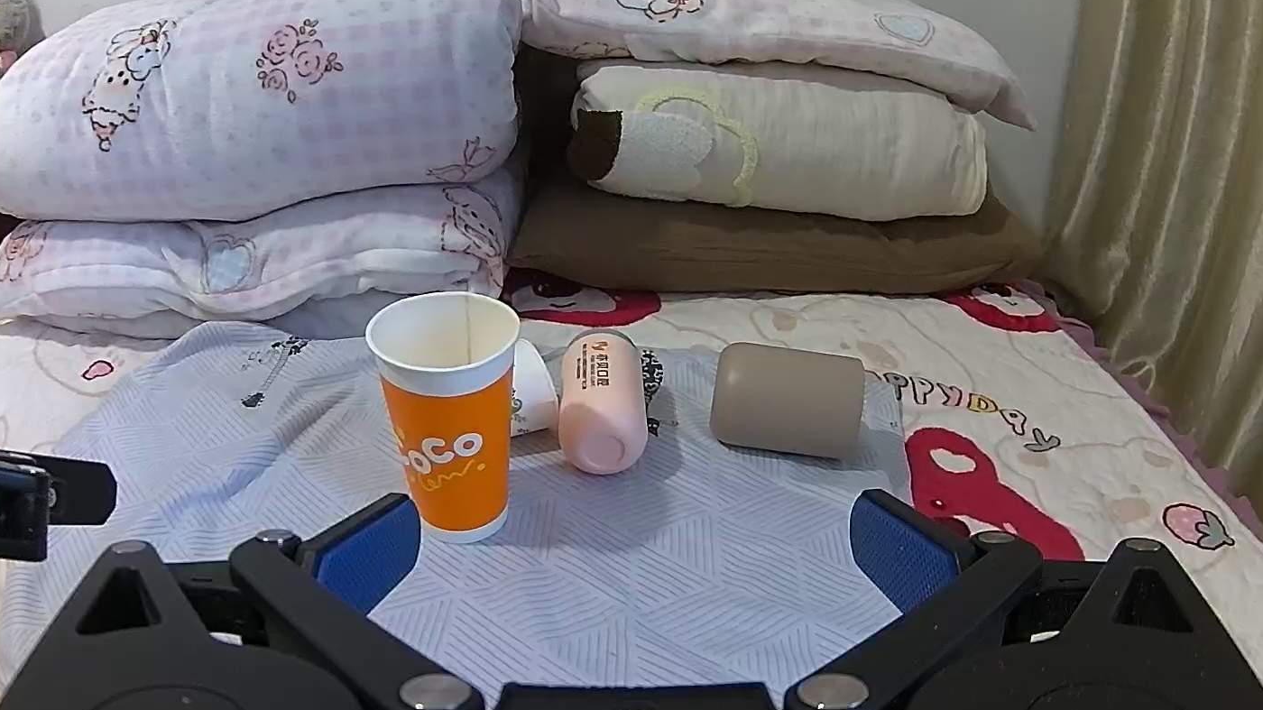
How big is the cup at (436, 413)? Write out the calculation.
Physical size ≈ 14.7 cm
Edges: (428, 533), (445, 291)
Size in pixels = √((445 - 428)² + (533 - 291)²) = 243 px
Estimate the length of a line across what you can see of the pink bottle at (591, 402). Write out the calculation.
Physical size ≈ 5.6 cm
Edges: (560, 402), (644, 402)
Size in pixels = 644 - 560 = 84 px
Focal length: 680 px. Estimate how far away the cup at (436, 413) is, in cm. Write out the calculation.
Depth = focal length × physical size / size in pixels = 680 × 14.7 / 243 = 41.1 cm
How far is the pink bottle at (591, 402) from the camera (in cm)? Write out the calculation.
Depth = focal length × physical size / size in pixels = 680 × 5.6 / 84 = 45.3 cm
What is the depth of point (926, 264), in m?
0.75
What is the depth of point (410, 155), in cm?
57.1
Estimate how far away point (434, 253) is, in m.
0.59
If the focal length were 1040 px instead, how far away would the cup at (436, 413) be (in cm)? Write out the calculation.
Depth = focal length × physical size / size in pixels = 1040 × 14.7 / 243 = 62.9 cm
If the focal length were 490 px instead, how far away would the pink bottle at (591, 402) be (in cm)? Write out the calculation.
Depth = focal length × physical size / size in pixels = 490 × 5.6 / 84 = 32.7 cm
